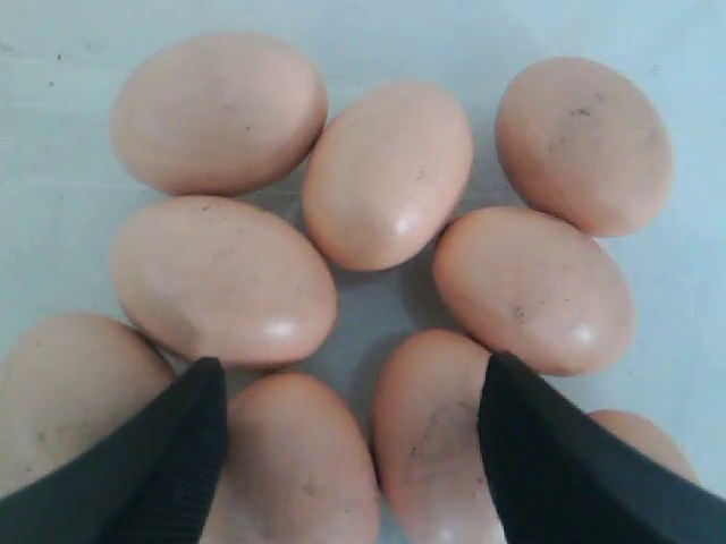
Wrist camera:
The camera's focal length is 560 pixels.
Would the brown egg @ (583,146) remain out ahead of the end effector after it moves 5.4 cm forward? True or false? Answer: false
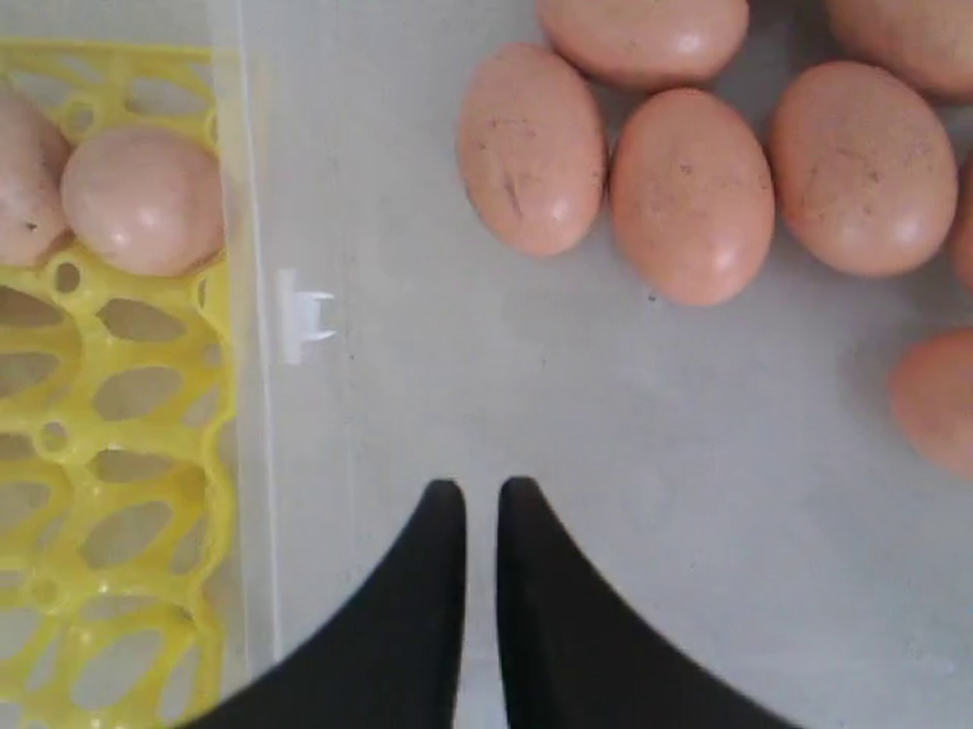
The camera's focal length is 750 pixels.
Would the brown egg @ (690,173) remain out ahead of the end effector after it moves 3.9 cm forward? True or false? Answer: true
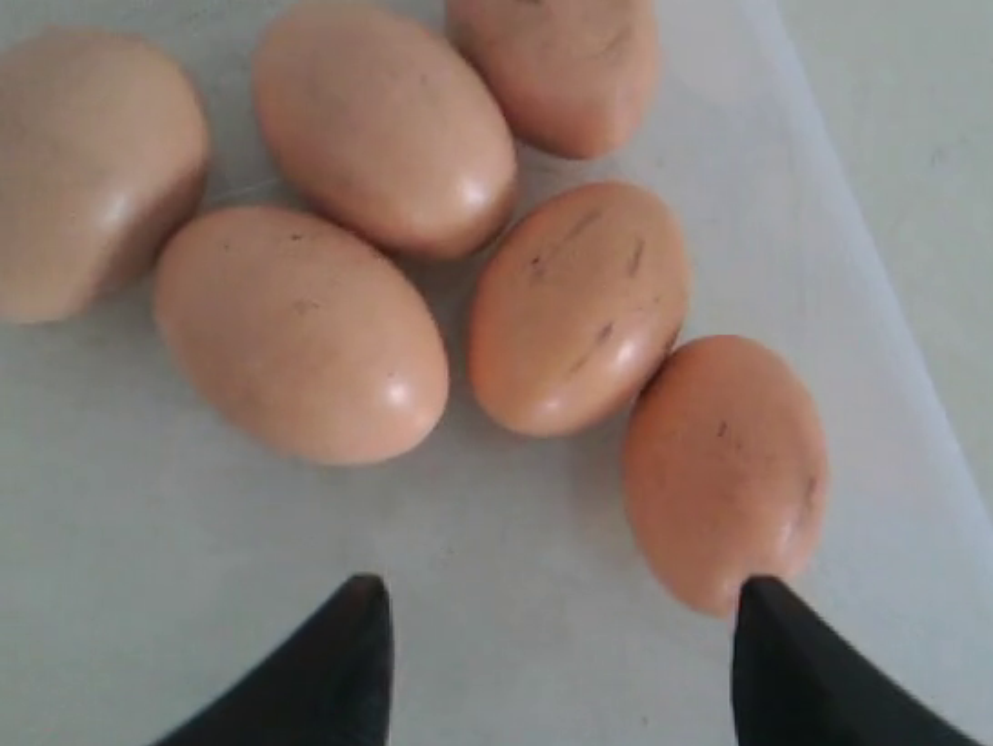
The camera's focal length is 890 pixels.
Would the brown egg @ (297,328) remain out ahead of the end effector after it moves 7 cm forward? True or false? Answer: false
